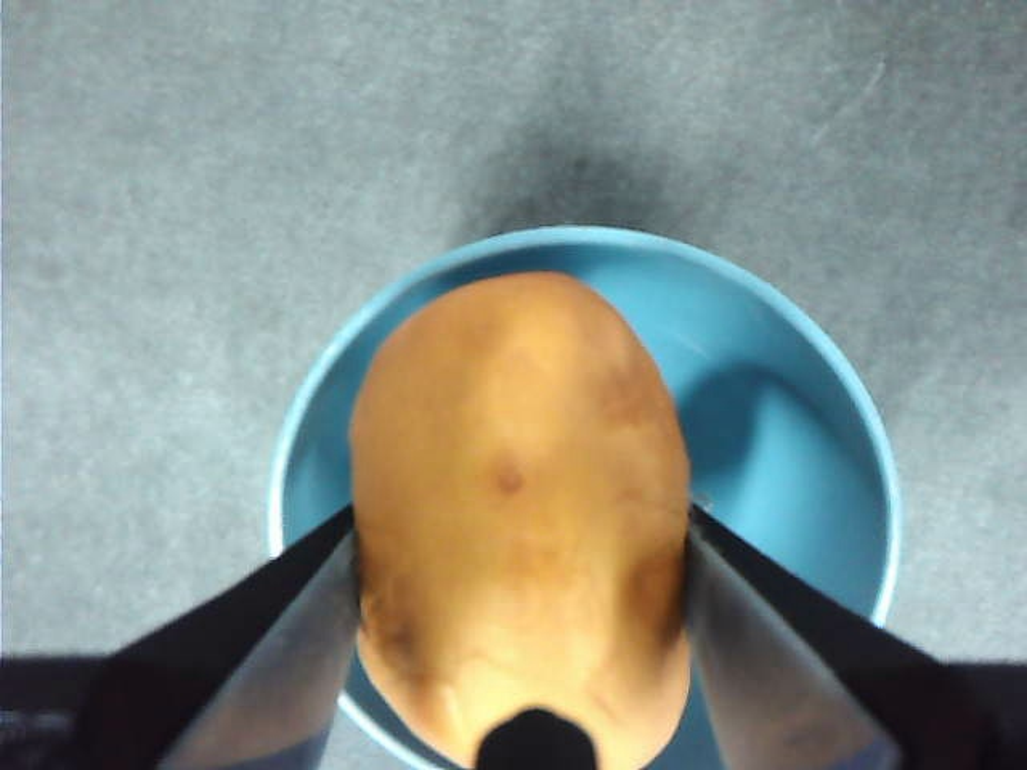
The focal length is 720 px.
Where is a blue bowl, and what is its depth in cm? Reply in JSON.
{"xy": [793, 466], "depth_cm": 16.3}
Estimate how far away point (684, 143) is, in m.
0.173
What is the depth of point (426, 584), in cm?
9.9
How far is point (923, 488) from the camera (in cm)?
18.8
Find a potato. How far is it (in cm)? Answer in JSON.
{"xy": [519, 441], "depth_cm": 9.7}
